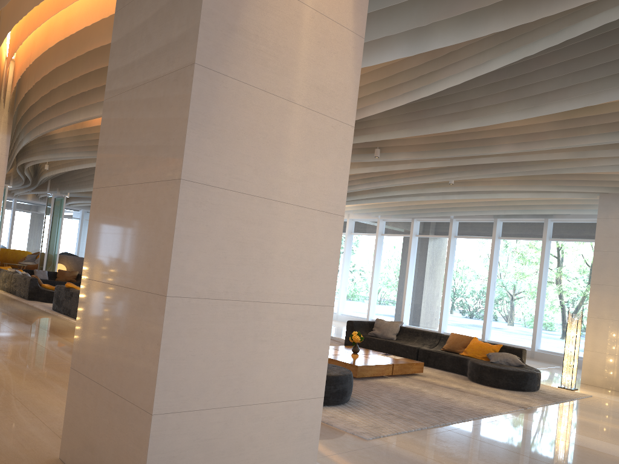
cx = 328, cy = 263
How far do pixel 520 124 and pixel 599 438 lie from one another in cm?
402

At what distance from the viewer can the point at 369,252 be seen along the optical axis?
1777 centimetres

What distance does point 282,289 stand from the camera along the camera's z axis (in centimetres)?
336

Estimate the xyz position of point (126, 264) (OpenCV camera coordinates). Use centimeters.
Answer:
(-121, 1, 321)

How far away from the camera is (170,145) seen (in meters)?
2.96

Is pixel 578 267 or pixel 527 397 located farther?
pixel 578 267

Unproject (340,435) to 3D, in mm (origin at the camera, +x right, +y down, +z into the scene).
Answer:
(117, 1600, 4975)

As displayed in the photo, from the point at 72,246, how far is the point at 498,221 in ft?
73.9

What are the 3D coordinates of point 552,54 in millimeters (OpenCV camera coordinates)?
(2274, -2114, 5424)

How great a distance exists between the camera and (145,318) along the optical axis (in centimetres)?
296

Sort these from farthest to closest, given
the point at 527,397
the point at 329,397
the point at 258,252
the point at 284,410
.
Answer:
1. the point at 527,397
2. the point at 329,397
3. the point at 284,410
4. the point at 258,252

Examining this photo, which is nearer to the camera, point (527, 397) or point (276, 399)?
point (276, 399)

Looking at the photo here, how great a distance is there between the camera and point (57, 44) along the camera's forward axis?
728cm

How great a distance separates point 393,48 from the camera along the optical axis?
4.95 meters

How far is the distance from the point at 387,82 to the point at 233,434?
4446 millimetres

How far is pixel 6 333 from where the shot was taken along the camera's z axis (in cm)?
842

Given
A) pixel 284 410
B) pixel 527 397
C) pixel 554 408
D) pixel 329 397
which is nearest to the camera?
pixel 284 410

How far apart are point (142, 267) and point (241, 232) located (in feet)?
1.95

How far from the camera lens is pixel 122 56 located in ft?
11.8

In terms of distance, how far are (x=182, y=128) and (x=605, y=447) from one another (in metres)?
5.28

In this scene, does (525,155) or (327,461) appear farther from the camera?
(525,155)

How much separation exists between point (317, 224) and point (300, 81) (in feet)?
2.98

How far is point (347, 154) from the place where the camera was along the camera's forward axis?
3.68 metres
